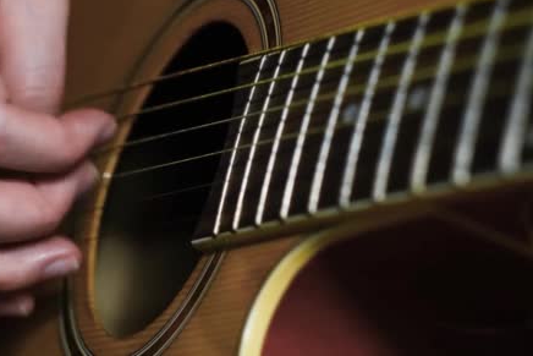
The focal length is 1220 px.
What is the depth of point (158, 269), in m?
0.423
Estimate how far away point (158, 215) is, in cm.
43.6
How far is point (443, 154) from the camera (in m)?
0.279
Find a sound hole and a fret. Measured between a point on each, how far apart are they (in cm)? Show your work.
Sound hole: at (166, 190), depth ~ 43.3 cm
Fret: at (396, 113), depth ~ 29.5 cm
Difference in the image plane ~ 6.0 cm
Depth difference = 43.3 - 29.5 = 13.8 cm
Straight-line distance = sqrt(difference in the image plane**2 + depth difference**2) = sqrt(6.0**2 + 13.8**2) = 15.0 cm
